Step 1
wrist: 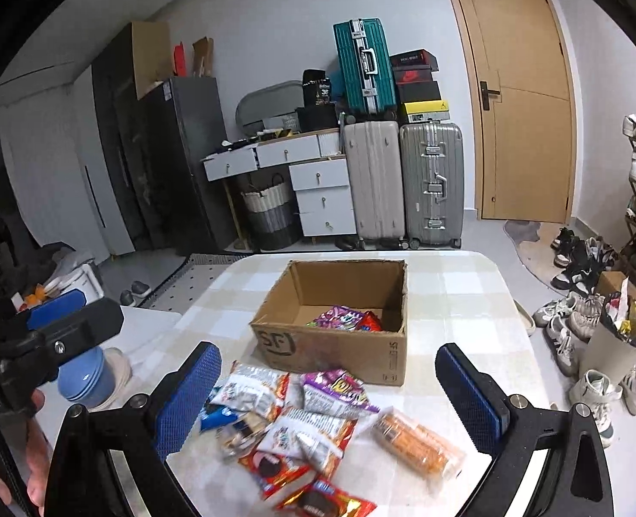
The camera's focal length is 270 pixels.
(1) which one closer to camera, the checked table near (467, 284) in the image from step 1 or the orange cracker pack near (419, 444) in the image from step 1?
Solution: The orange cracker pack.
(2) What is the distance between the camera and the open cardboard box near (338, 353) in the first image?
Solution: 0.34 metres.
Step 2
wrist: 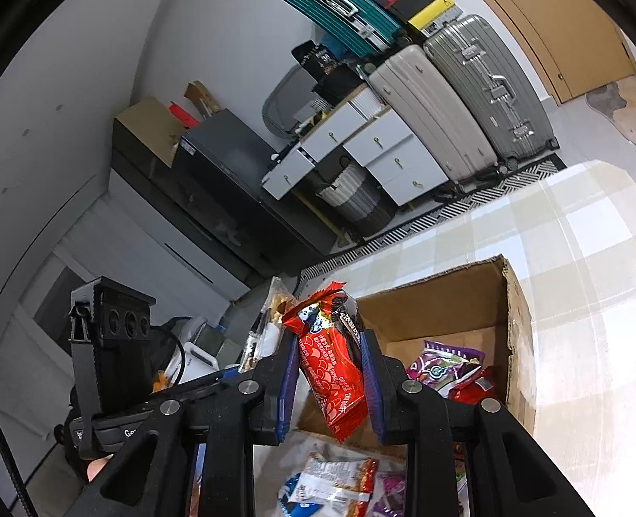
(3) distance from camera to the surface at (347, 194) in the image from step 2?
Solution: 1.78 metres.
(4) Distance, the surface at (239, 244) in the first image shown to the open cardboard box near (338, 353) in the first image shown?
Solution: 2.08 metres.
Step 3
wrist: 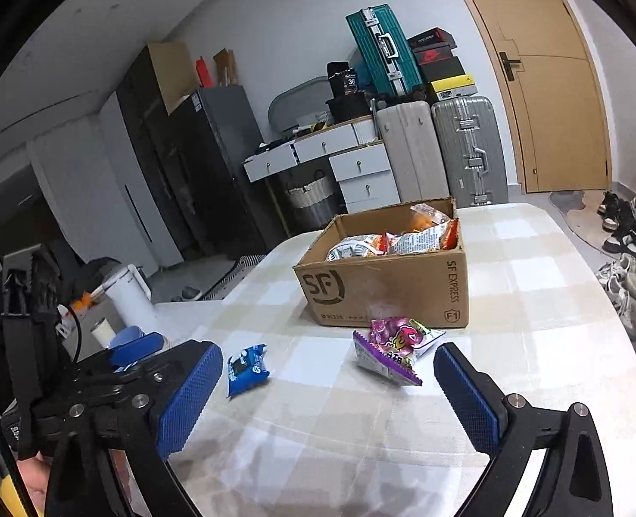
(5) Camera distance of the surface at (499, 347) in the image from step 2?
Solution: 0.23 metres.
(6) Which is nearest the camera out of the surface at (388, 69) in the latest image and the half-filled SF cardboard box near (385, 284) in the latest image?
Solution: The half-filled SF cardboard box near (385, 284) in the latest image.
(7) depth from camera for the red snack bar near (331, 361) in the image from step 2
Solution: 0.12 metres.
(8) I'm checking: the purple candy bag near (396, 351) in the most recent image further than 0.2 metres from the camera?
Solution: Yes.
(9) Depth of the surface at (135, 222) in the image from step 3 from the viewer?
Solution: 2.95 metres.
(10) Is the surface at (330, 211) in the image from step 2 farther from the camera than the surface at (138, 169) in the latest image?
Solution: No.
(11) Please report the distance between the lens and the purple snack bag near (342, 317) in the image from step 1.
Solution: 0.44 metres.
